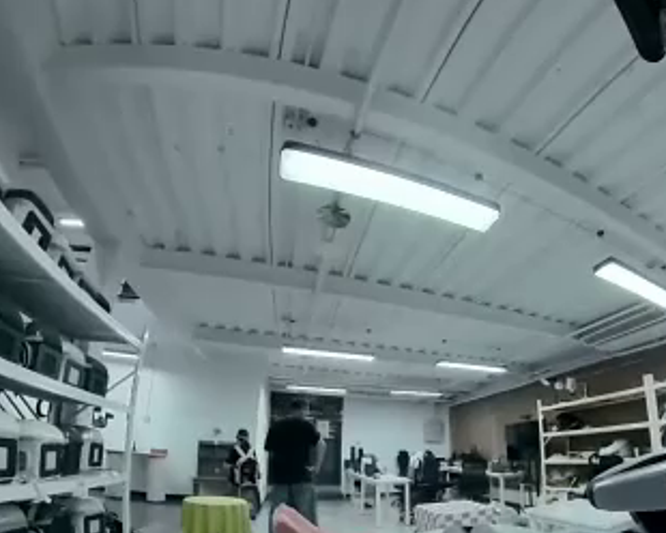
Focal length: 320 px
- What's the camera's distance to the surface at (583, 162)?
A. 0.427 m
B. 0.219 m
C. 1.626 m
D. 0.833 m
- C.
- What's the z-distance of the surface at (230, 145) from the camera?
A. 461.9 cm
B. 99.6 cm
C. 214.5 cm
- C.
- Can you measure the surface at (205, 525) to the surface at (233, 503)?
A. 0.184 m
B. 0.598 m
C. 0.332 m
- C.
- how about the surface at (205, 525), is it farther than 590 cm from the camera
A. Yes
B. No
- B.
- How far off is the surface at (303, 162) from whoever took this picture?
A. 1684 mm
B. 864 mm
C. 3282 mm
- A.
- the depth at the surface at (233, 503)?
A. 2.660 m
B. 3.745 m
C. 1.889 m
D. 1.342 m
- A.
